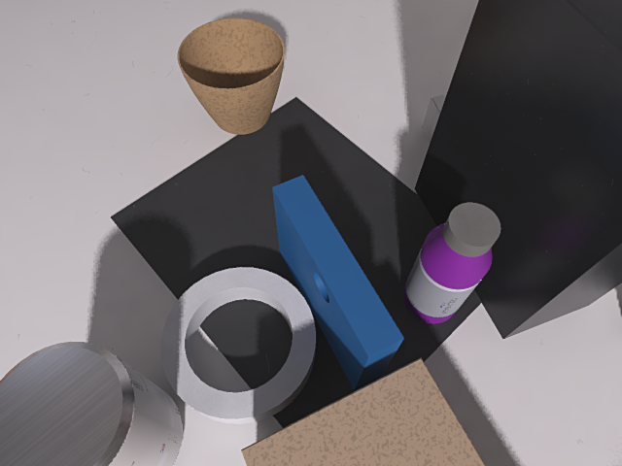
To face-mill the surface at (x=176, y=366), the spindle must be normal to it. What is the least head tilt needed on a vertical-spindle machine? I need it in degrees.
About 0 degrees
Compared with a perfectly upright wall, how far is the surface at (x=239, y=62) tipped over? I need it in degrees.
About 15 degrees
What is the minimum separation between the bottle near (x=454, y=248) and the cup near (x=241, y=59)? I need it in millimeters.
About 188 mm
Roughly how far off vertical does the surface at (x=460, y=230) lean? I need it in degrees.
About 90 degrees
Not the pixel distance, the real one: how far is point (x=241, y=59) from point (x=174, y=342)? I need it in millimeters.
About 280 mm
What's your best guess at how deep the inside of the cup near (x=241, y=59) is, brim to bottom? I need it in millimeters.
About 71 mm
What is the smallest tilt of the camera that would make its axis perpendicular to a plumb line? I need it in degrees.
About 60 degrees
